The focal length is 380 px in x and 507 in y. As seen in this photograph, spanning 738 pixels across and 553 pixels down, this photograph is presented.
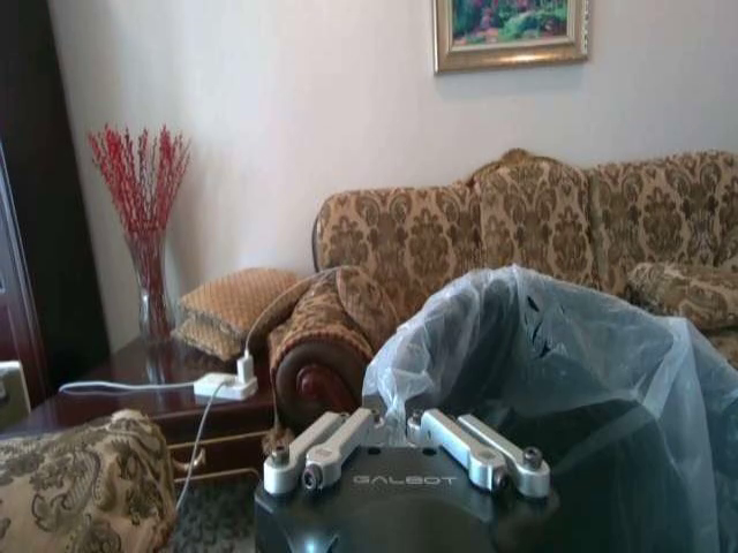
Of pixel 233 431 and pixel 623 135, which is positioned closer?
pixel 233 431

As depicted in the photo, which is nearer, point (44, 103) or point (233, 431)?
point (233, 431)

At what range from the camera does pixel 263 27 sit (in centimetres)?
185.4

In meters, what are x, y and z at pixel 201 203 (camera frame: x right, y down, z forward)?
(-0.893, -0.290, 1.929)

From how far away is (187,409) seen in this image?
3.883ft

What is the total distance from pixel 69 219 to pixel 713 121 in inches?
133.19

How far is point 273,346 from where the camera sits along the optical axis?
1205 millimetres

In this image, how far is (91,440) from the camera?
68.7 cm

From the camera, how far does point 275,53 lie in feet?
6.149

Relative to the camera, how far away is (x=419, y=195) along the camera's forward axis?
1740 millimetres

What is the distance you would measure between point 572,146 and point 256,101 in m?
1.701

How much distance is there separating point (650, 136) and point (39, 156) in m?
3.041

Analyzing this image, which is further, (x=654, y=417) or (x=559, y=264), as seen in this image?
(x=559, y=264)

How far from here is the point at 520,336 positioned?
288 mm

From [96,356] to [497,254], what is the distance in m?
2.014

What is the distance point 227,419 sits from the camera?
118.4cm

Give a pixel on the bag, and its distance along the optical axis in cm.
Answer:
[554,381], 27.8 cm

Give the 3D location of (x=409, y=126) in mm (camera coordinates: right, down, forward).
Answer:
(192, -601, 1970)
